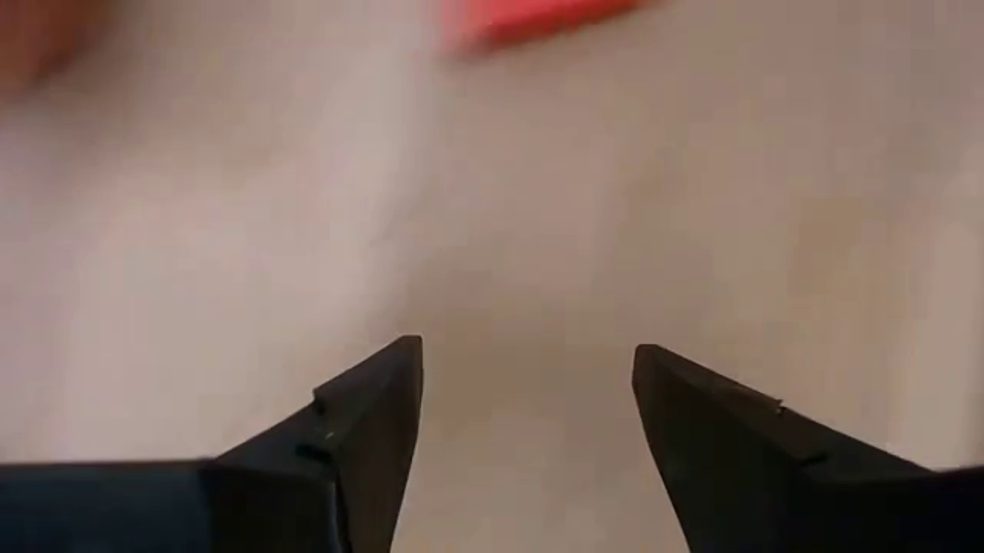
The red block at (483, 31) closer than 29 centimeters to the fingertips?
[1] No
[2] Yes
2
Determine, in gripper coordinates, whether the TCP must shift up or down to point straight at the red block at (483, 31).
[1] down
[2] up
2
